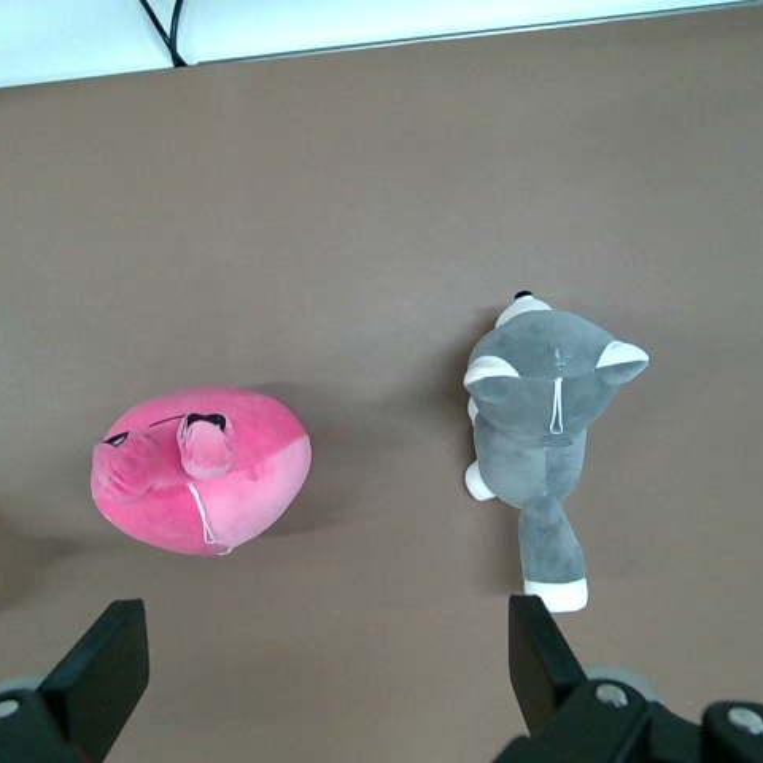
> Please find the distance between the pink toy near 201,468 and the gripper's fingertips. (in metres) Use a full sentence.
The gap between the jaw tips and the pink toy near 201,468 is about 0.291 metres.
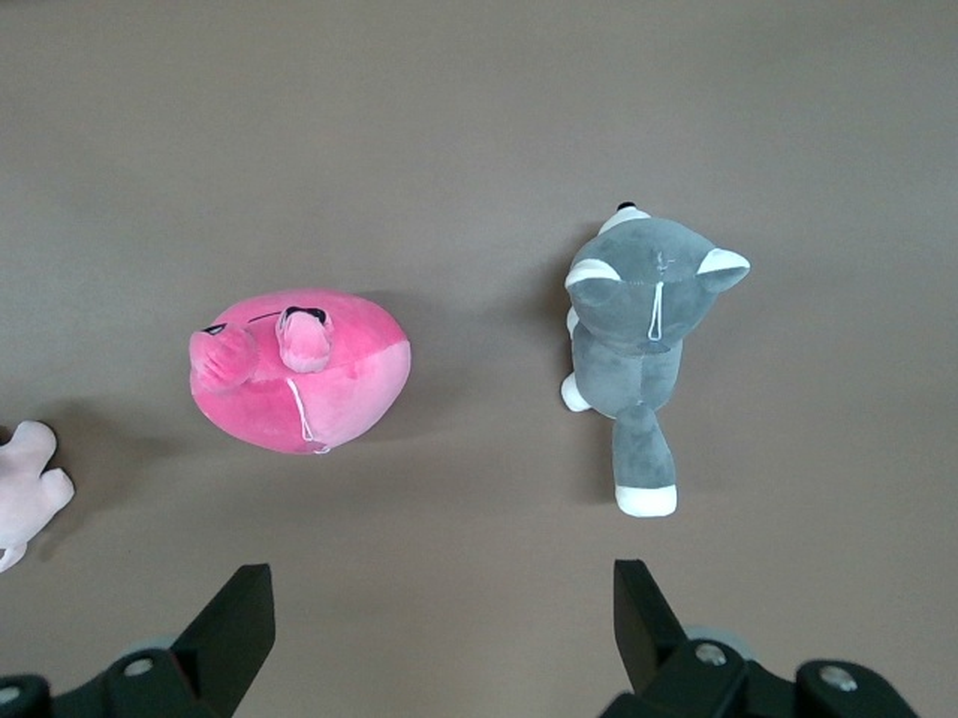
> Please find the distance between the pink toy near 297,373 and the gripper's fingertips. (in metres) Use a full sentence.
The gap between the jaw tips and the pink toy near 297,373 is about 0.310 metres.
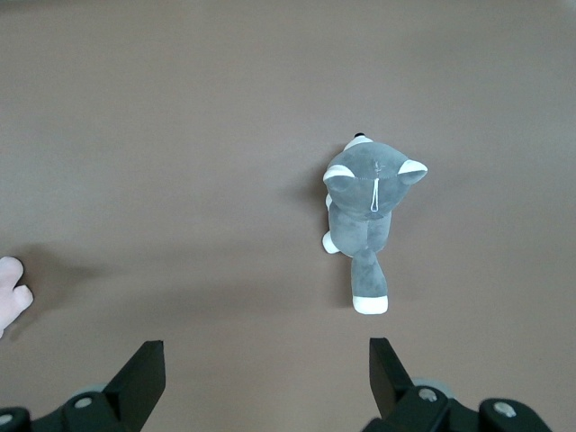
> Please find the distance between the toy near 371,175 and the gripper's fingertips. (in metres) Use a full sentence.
The gap between the jaw tips and the toy near 371,175 is about 0.341 metres.
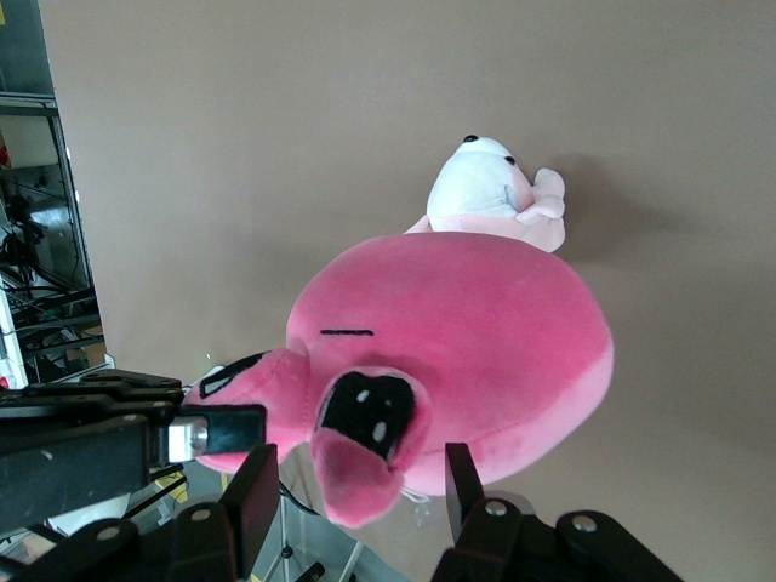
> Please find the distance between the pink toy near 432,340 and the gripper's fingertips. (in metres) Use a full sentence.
The gap between the jaw tips and the pink toy near 432,340 is about 0.064 metres.
